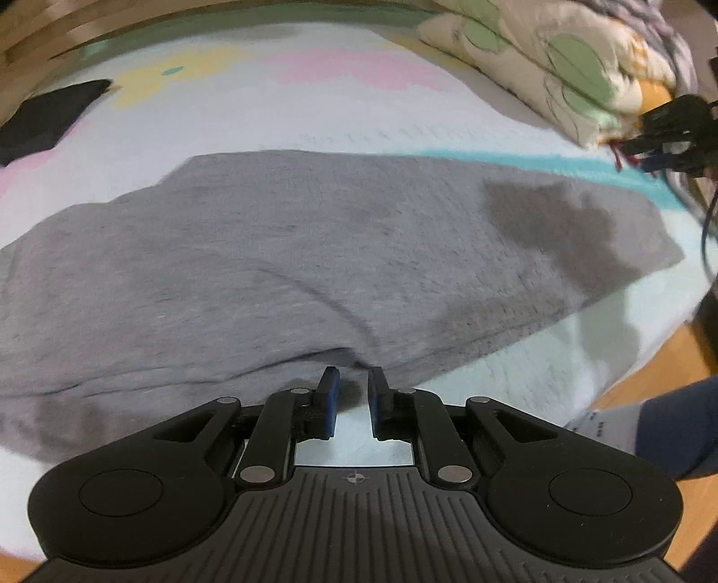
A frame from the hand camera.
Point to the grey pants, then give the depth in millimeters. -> <314, 251>, 229mm
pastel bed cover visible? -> Yes
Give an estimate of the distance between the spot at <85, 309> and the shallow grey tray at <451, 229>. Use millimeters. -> No shallow grey tray visible
